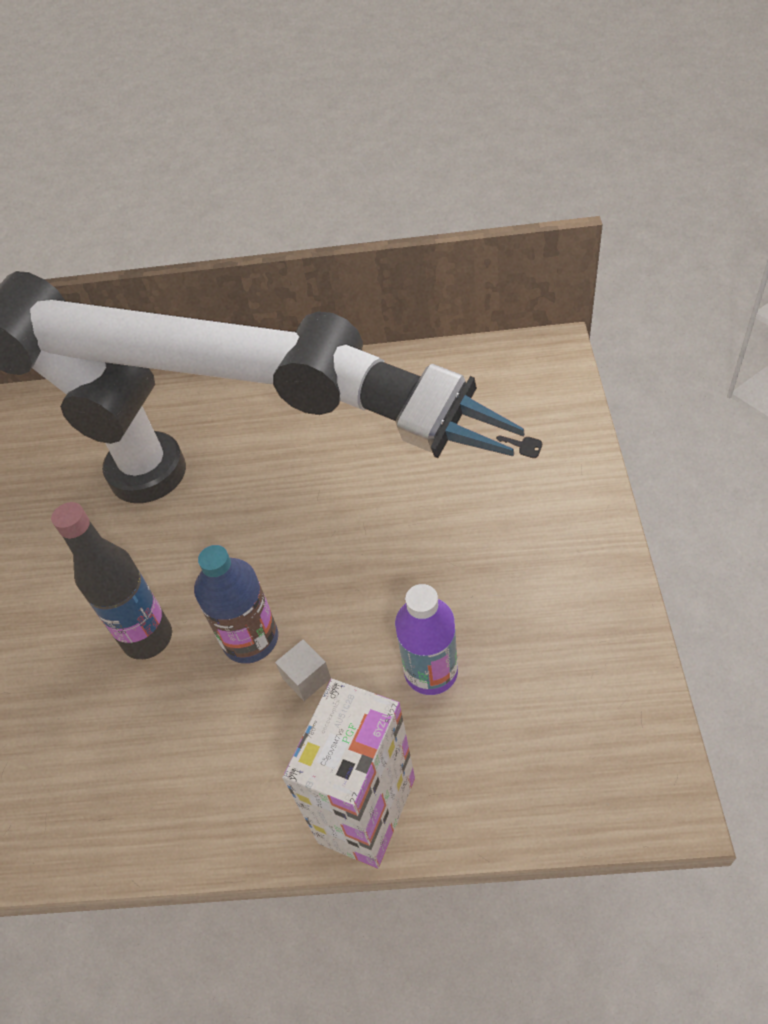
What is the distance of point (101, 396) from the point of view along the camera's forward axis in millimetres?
968

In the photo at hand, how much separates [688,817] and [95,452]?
859 mm

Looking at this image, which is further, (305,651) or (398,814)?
(305,651)

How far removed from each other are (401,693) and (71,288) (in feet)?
2.315

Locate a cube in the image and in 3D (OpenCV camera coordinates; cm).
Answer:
(303, 670), at (-8.4, 16.5, 88.9)

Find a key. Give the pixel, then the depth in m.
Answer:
[524, 445], 0.871 m

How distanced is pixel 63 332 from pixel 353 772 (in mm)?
578

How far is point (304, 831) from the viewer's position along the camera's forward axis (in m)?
0.825

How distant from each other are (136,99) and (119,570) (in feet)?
9.614

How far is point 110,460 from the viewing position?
3.636 feet

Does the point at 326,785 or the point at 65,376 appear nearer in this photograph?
the point at 326,785

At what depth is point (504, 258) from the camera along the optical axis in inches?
44.79

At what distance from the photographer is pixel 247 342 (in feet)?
3.050

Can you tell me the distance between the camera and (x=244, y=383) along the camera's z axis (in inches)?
48.15

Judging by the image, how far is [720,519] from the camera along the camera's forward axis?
5.835ft

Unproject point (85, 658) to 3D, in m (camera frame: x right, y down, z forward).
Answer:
(-0.340, 0.167, 0.970)

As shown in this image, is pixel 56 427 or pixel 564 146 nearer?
pixel 56 427

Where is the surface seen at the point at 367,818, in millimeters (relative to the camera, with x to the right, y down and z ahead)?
(-14, 255, 707)

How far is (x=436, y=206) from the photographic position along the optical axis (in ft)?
8.455
